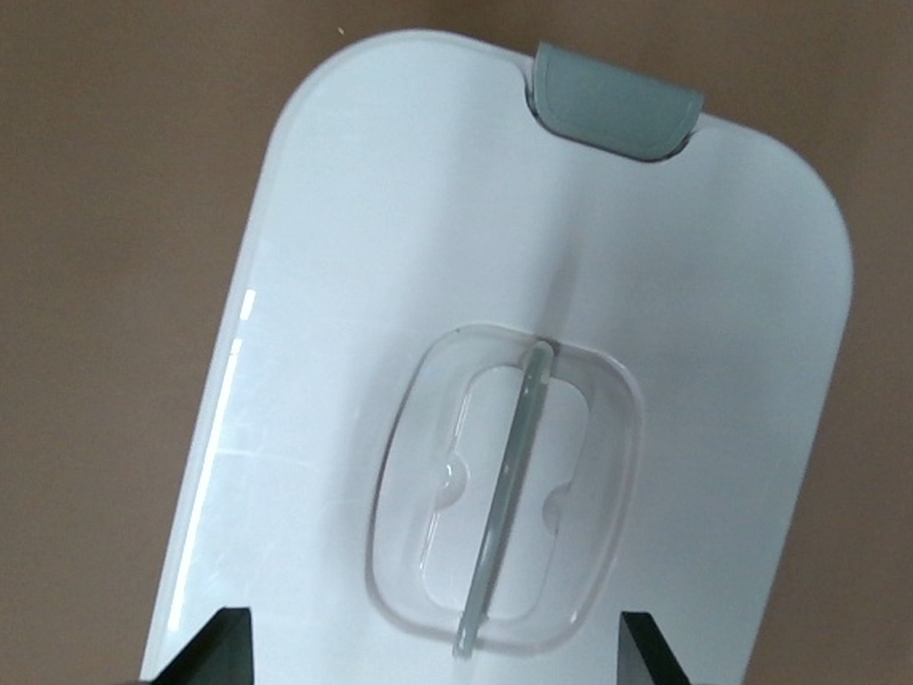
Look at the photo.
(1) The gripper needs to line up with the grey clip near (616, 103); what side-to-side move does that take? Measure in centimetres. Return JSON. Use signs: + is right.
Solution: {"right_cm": 6.2}
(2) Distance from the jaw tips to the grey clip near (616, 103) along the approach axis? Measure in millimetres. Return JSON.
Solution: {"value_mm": 78}
